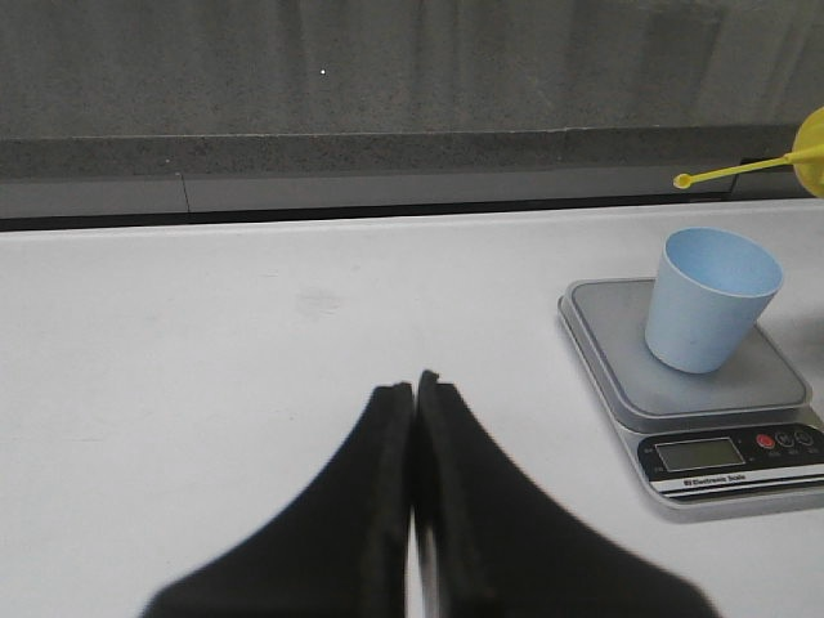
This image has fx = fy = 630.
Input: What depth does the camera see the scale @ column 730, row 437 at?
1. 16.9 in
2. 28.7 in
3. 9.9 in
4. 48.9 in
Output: 1
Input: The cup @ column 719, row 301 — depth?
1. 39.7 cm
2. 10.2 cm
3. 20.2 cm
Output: 1
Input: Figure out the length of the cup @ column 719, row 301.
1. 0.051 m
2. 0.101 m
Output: 2
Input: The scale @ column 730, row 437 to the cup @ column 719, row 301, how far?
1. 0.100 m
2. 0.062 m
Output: 1
